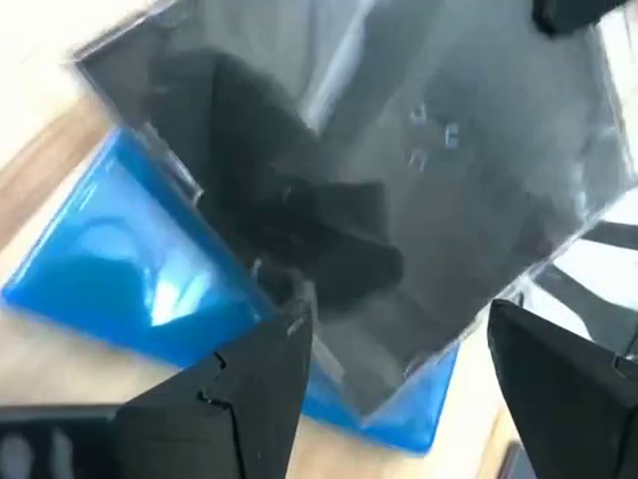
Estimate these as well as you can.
1. Depth reading at pixel column 382, row 147?
A) 9.4 centimetres
B) 6.3 centimetres
C) 13.9 centimetres
C
2. Measure pixel column 568, row 457 to pixel column 133, row 345, straight line.
A) 7.2 centimetres
B) 17.4 centimetres
C) 11.2 centimetres
D) 4.7 centimetres
C
3. What's the distance from my viewpoint to pixel column 133, row 345?
A) 12.8 centimetres
B) 26.3 centimetres
C) 6.2 centimetres
D) 54.2 centimetres
A
4. Work out whether pixel column 568, row 457 or pixel column 7, row 277 is the more distant one.
A) pixel column 7, row 277
B) pixel column 568, row 457
A
5. What is the depth value of pixel column 309, row 427?
A) 6.5 centimetres
B) 9.9 centimetres
C) 15.2 centimetres
C
6. Tell me how far it is between pixel column 7, row 277 and pixel column 309, row 427.
A) 5.9 centimetres
B) 3.4 centimetres
C) 10.2 centimetres
C
7. Guess how far pixel column 35, row 202 is from the lens.
A) 20.8 centimetres
B) 13.1 centimetres
B
8. What distance is pixel column 261, row 238 from the camera at?
A) 6.9 centimetres
B) 59.0 centimetres
C) 28.9 centimetres
D) 14.2 centimetres
D
